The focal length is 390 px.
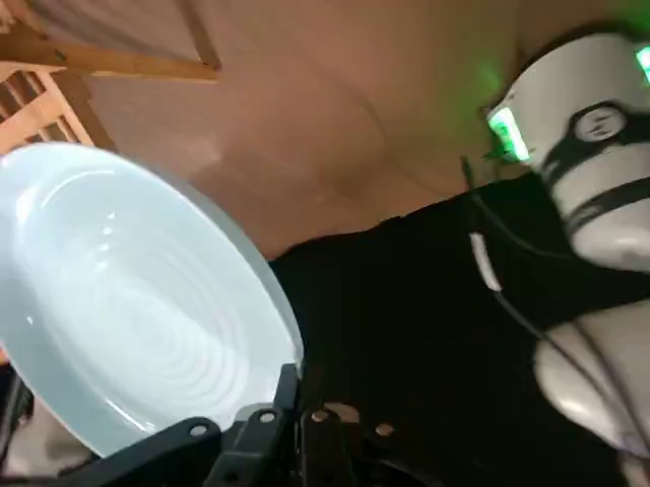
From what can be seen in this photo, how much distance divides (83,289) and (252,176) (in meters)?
0.438

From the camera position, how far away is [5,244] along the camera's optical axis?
183mm

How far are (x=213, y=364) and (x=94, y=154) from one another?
0.339 feet

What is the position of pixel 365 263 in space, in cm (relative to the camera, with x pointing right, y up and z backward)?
(7.3, -3.4, -74.0)

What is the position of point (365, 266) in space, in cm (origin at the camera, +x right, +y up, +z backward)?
(7.3, -4.0, -73.8)

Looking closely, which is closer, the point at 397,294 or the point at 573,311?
the point at 573,311

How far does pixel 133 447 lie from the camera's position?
0.095 m

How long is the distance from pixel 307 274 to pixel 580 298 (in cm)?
46.4

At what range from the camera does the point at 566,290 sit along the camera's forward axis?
0.575 meters

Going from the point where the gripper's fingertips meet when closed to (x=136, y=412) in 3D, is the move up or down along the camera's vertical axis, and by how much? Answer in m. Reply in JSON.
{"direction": "down", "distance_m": 0.037}

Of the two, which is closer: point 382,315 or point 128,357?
point 128,357

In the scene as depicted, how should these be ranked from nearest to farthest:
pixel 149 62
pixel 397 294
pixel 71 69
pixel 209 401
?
1. pixel 209 401
2. pixel 71 69
3. pixel 149 62
4. pixel 397 294

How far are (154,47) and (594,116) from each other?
1.510ft

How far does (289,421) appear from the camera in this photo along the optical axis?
11.3 centimetres

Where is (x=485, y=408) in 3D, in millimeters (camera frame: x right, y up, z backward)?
(230, -235, -563)

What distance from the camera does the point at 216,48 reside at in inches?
16.39

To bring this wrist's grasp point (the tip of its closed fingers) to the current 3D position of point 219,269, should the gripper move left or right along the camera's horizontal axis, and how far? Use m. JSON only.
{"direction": "left", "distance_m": 0.033}

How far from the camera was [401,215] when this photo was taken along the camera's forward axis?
0.755 meters

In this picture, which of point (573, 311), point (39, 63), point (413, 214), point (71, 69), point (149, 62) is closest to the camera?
point (39, 63)

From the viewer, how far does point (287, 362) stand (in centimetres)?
15.2

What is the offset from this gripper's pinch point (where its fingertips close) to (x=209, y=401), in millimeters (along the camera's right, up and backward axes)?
(-49, -22, -37)

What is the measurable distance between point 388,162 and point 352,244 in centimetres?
20.7

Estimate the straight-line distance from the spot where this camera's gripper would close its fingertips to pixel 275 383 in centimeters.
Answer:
1.5

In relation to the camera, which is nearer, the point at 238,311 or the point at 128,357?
the point at 238,311

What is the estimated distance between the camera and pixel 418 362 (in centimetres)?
63.7

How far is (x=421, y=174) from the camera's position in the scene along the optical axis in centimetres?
64.5

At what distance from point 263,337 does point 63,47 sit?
0.257 metres
